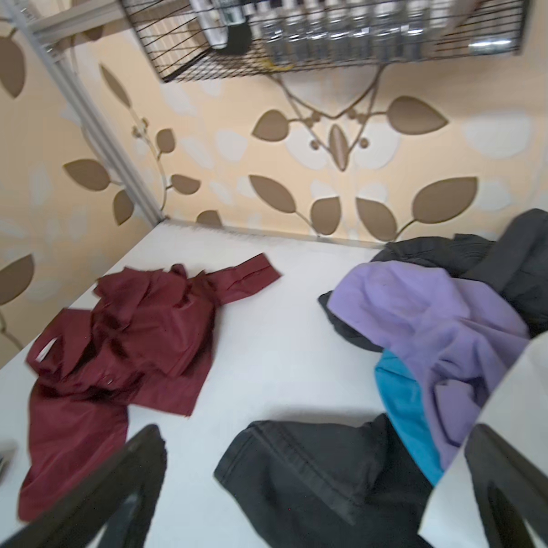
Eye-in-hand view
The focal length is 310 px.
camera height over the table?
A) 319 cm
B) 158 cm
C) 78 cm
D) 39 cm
D) 39 cm
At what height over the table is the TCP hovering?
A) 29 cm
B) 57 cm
A) 29 cm
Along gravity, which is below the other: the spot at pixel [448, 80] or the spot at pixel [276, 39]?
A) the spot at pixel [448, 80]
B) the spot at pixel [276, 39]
A) the spot at pixel [448, 80]
